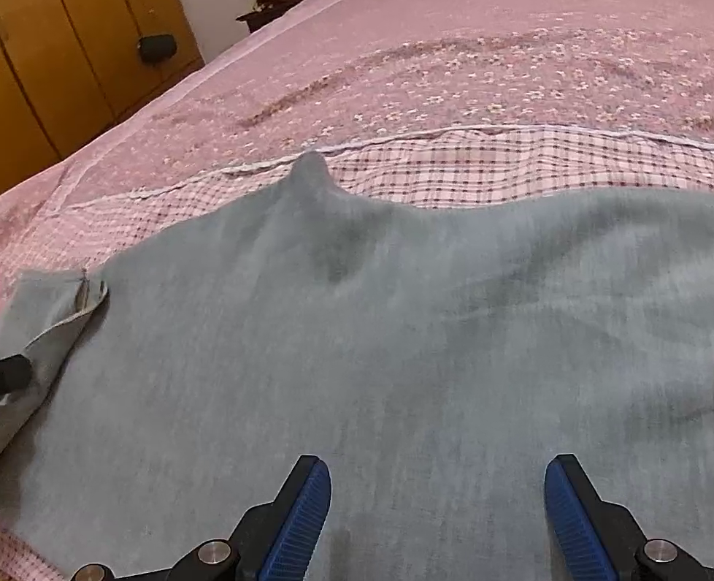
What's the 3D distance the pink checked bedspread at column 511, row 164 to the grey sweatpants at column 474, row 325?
4.1 inches

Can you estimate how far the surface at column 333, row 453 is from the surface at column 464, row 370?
2.0 inches

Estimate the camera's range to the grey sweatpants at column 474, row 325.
5.7 inches

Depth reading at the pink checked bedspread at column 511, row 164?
8.1 inches

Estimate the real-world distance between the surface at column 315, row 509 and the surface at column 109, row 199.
14.7 inches

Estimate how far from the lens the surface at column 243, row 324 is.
7.3 inches

